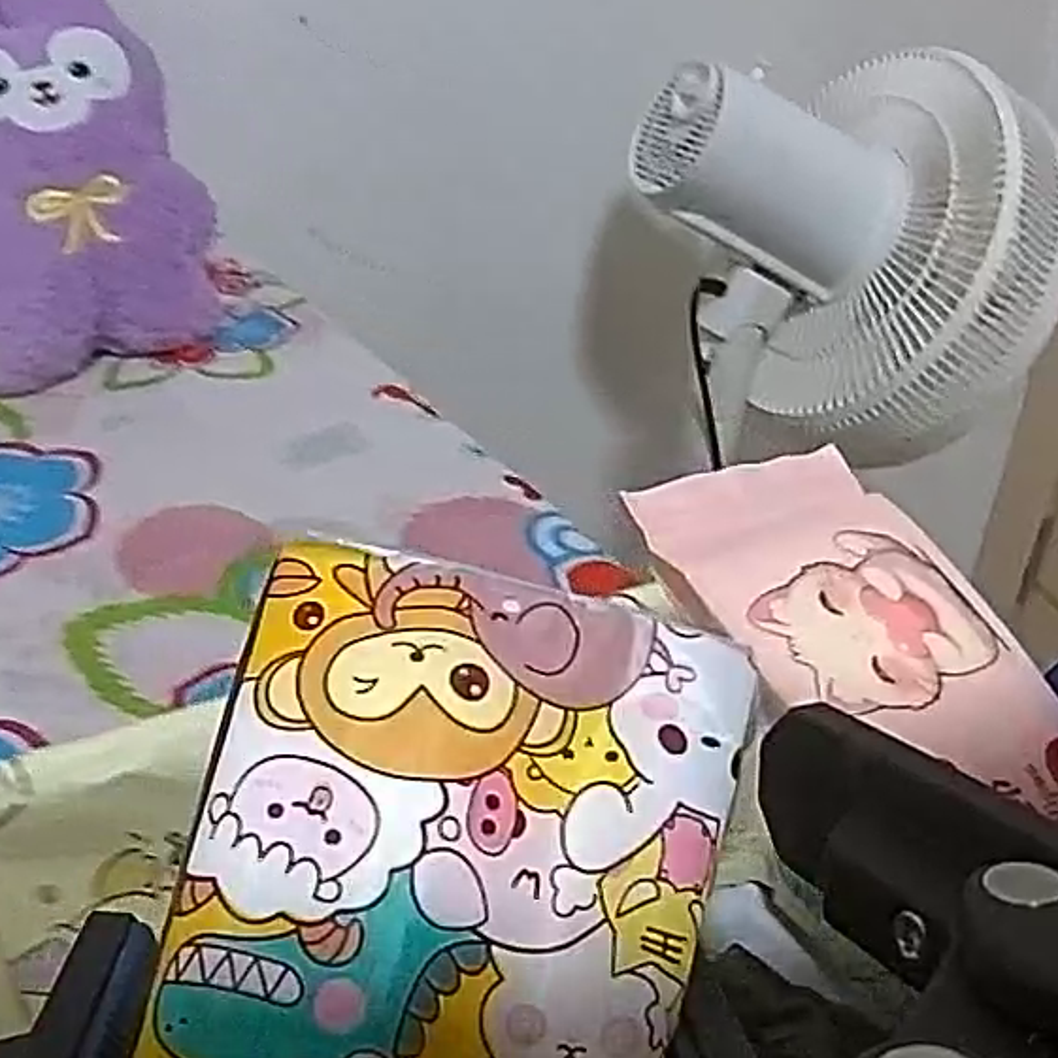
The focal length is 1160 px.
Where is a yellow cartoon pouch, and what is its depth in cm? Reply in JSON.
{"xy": [425, 947], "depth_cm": 9.6}
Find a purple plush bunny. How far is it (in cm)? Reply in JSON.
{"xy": [27, 123], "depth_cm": 45.3}
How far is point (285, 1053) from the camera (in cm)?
9.0
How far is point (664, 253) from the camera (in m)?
0.817
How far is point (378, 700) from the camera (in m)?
0.106
